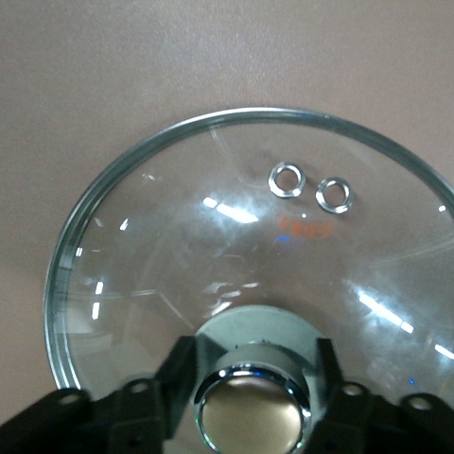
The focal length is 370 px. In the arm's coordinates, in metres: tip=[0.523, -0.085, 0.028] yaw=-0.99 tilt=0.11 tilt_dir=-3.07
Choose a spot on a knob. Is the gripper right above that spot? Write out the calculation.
Knob: at (252, 411)
Where the gripper would land: (255, 369)
Gap right in the picture ≈ 0.002 m
Gap up in the picture ≈ -0.002 m
Picture right, in the arm's axes = (cos(yaw), sin(yaw)) = (cos(-0.99), sin(-0.99)) = (0.549, -0.836)
Picture up, in the arm's axes = (-sin(yaw), cos(yaw)) = (0.836, 0.549)
Move = gap right × picture right + gap up × picture up = 0.002 × (0.549, -0.836) + (-0.002) × (0.836, 0.549) = (-0.001, -0.003) m
Target = tip + move = (0.523, -0.085) + (-0.001, -0.003) = (0.522, -0.088) m
Length of the move = √((-0.001)² + (-0.003)²) = 0.003 m
Lined up (within 0.02 m)? 0.003 < 0.02, so yes
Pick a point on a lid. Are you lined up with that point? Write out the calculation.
Lid: at (275, 274)
Where the gripper would land: (255, 369)
Gap right in the picture ≈ 0.008 m
Gap up in the picture ≈ 0.034 m
Picture right, in the arm's axes = (cos(yaw), sin(yaw)) = (cos(-0.99), sin(-0.99)) = (0.549, -0.836)
Picture up, in the arm's axes = (-sin(yaw), cos(yaw)) = (0.836, 0.549)
Move = gap right × picture right + gap up × picture up = 0.008 × (0.549, -0.836) + 0.034 × (0.836, 0.549) = (0.033, 0.012) m
Target = tip + move = (0.523, -0.085) + (0.033, 0.012) = (0.556, -0.073) m
Length of the move = √(0.033² + 0.012²) = 0.035 m
Lined up (within 0.02 m)? 0.035 ≥ 0.02, so no
